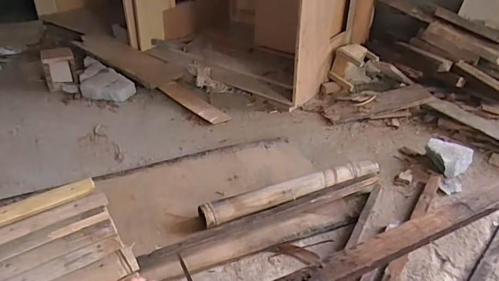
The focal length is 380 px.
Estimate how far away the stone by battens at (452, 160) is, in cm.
122.4
